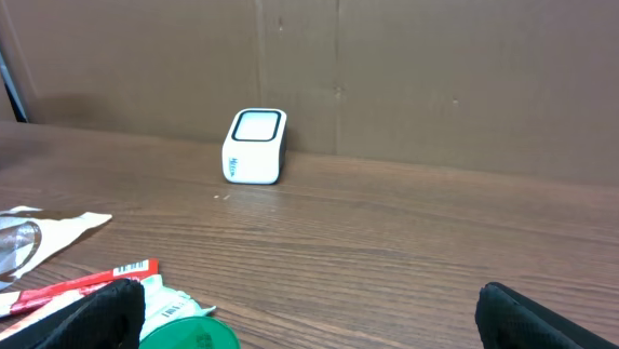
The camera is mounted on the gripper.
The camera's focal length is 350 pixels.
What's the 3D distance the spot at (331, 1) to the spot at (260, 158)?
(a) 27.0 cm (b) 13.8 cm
(a)
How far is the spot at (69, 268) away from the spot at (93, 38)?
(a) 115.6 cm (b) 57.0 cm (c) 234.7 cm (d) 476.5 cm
(b)
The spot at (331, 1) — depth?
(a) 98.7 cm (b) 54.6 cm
(b)
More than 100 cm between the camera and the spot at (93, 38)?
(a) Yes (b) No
(b)
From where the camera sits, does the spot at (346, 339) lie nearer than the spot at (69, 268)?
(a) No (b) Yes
(b)
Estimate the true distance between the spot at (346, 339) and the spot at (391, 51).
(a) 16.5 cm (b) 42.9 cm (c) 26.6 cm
(b)
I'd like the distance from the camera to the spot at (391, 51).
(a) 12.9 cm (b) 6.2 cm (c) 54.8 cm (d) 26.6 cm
(c)
